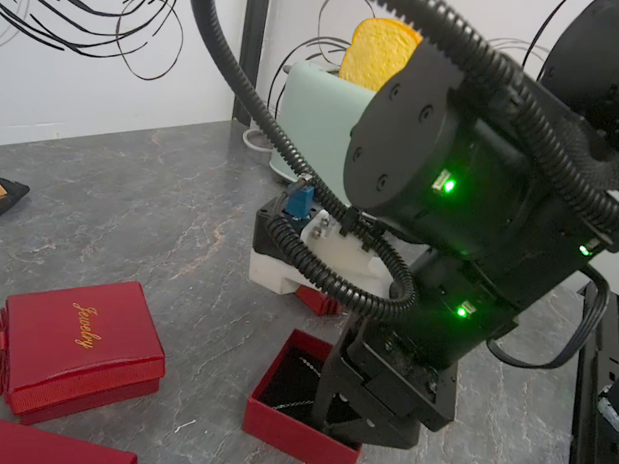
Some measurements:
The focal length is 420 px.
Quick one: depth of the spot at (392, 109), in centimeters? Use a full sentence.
The spot at (392, 109) lies at roughly 17 cm from the camera.

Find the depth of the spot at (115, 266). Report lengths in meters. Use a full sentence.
The z-distance from the camera to the spot at (115, 266) is 0.41 m.

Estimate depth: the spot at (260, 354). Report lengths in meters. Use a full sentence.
From the viewpoint of this photo, the spot at (260, 354) is 0.35 m away.

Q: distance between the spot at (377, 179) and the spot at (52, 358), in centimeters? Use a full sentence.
Measured point to point, the spot at (377, 179) and the spot at (52, 358) are 23 cm apart.

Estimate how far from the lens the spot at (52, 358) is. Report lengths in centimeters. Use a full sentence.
The distance between the lens and the spot at (52, 358) is 26 cm.

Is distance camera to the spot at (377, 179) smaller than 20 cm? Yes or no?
yes

